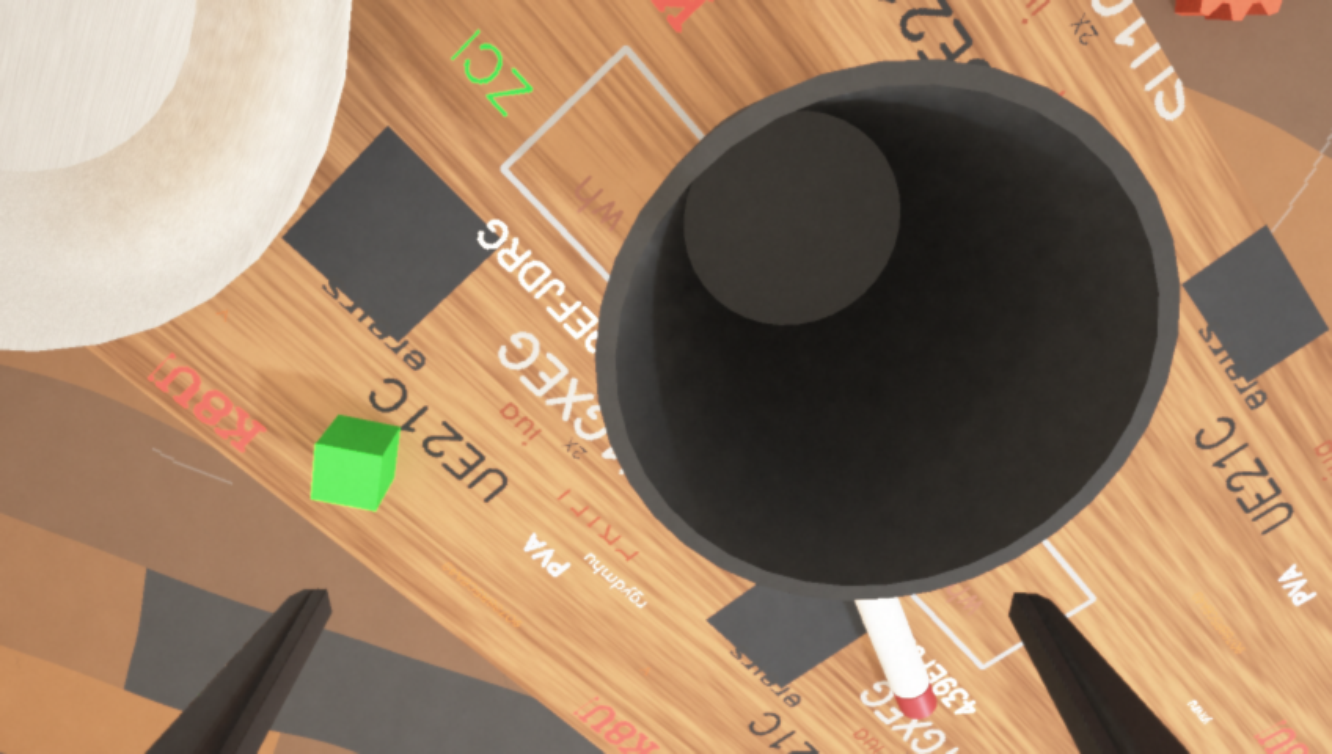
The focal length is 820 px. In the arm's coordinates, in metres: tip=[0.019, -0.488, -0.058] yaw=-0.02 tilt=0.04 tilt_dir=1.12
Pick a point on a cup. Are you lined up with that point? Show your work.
Cup: pixel (888, 329)
Where the gripper would land: (667, 506)
Gap right in the image ≈ 0.053 m
Gap up in the image ≈ 0.003 m
Image right, in the arm's axes = (cos(yaw), sin(yaw)) = (cos(-0.02), sin(-0.02)) = (1.000, -0.020)
Image up, in the arm's axes = (-sin(yaw), cos(yaw)) = (0.020, 1.000)
Move = gap right * image right + gap up * image up = 0.053 * (1.000, -0.020) + 0.003 * (0.020, 1.000) = (0.053, 0.002) m
Goal = tip + move = (0.019, -0.488) + (0.053, 0.002) = (0.072, -0.486) m
Distance to move = sqrt(0.053^2 + 0.002^2) = 0.053 m
Lined up (within 0.02 m)? 0.053 >= 0.02, so no
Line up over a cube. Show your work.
Cube: pixel (355, 462)
Where the gripper would land: (667, 506)
Gap right in the image ≈ -0.079 m
Gap up in the image ≈ -0.037 m (measured parallel to the ground, though from here the point appears above the landing spot)
Image right, in the arm's axes = (cos(yaw), sin(yaw)) = (cos(-0.02), sin(-0.02)) = (1.000, -0.020)
Image up, in the arm's axes = (-sin(yaw), cos(yaw)) = (0.020, 1.000)
Move = gap right * image right + gap up * image up = -0.079 * (1.000, -0.020) + (-0.037) * (0.020, 1.000) = (-0.080, -0.035) m
Goal = tip + move = (0.019, -0.488) + (-0.080, -0.035) = (-0.061, -0.523) m
Distance to move = sqrt((-0.080)^2 + (-0.035)^2) = 0.087 m
Lined up already (within 0.02 m)? 0.087 >= 0.02, so no
